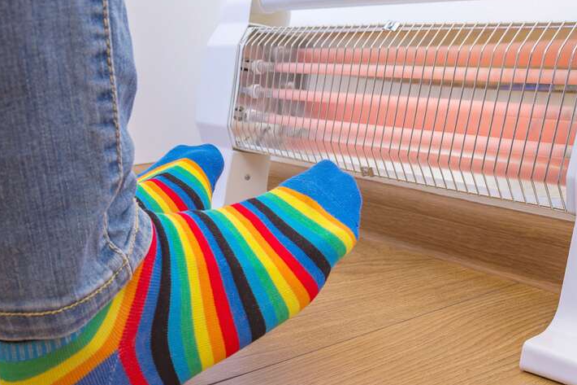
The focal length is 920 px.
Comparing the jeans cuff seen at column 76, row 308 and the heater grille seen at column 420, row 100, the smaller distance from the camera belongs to the jeans cuff.
